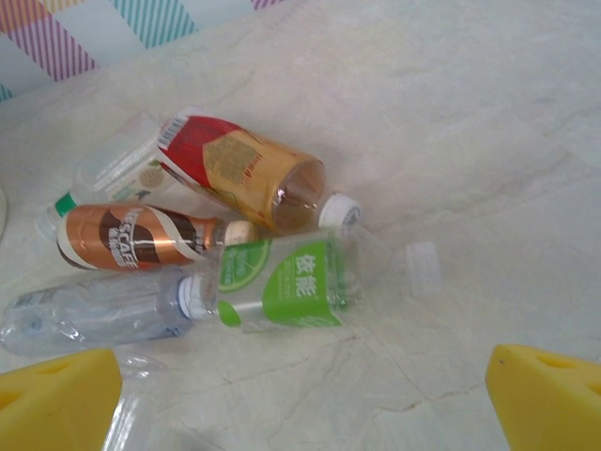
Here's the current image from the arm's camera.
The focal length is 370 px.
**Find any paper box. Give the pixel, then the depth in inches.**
This photo doesn't show any paper box.

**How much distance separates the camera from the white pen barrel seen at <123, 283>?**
I don't see any white pen barrel in this image.

**Are the camera and the green-label bottle seen at <290, 281> more than 4.5 inches apart? Return a boolean.**
True

